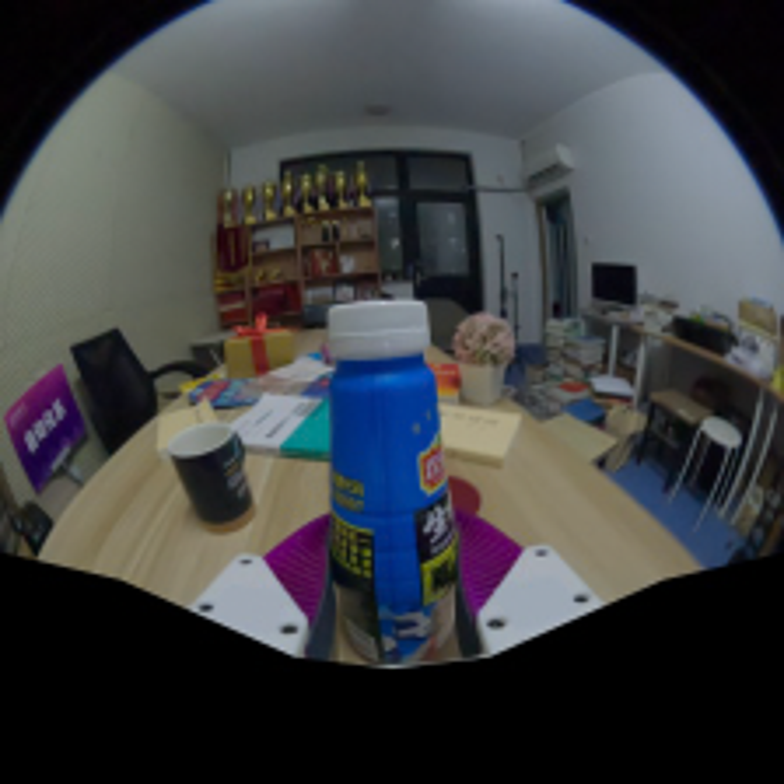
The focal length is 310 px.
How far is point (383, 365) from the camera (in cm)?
9.4
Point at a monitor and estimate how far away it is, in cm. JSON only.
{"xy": [617, 285], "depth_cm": 185.0}
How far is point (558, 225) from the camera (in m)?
2.87
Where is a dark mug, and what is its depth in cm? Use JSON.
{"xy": [208, 460], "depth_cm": 24.6}
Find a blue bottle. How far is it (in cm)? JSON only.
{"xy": [393, 533], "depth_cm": 9.3}
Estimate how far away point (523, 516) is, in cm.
27.3
